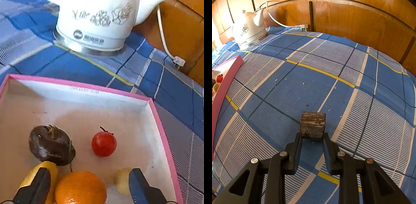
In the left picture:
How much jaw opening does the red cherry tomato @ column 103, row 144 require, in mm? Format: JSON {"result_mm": 26}
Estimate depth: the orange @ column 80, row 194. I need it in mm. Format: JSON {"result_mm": 118}
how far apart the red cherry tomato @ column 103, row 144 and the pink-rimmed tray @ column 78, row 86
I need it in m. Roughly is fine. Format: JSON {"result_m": 0.08}
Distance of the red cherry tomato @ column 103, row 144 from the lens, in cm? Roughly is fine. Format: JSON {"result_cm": 17}
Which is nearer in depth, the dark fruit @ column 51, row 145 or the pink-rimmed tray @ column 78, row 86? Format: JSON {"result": "dark fruit"}
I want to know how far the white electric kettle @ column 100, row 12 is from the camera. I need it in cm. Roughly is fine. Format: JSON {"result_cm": 24}
